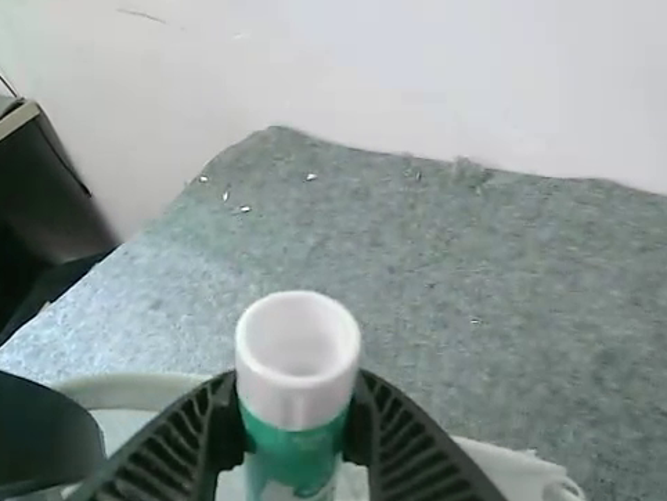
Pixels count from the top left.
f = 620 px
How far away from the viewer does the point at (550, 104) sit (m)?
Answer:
I'd say 0.483 m.
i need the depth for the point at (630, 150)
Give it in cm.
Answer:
47.2 cm or so.
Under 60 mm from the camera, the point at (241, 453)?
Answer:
No
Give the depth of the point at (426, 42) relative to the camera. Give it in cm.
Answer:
50.6 cm.
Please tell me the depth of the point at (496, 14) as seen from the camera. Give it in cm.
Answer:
Roughly 45.5 cm.
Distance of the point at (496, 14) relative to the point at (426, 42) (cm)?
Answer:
That's roughly 6.6 cm.
